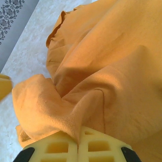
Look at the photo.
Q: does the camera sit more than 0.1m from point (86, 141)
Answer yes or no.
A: No.
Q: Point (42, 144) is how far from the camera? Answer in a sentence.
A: The camera sees point (42, 144) at a depth of 0.065m.
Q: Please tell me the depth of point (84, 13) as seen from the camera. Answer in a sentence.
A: The z-distance from the camera to point (84, 13) is 0.335m.
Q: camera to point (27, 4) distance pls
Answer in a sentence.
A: Seen from the camera, point (27, 4) lies at a depth of 0.665m.
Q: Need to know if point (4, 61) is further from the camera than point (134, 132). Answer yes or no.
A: Yes.
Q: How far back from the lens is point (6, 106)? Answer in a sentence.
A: Point (6, 106) has a depth from the camera of 0.414m.
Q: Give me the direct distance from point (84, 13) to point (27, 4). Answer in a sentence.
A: Point (27, 4) lies at a distance from point (84, 13) of about 0.481m.
